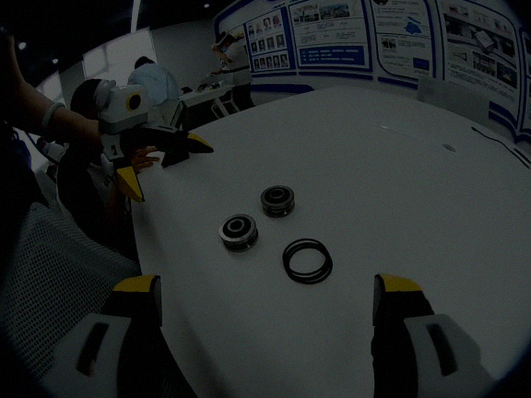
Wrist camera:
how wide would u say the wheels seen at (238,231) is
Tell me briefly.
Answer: Side to side, the width of the wheels seen at (238,231) is about 40 mm.
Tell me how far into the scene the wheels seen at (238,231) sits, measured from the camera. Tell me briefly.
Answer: The wheels seen at (238,231) sits 198 mm from the camera.
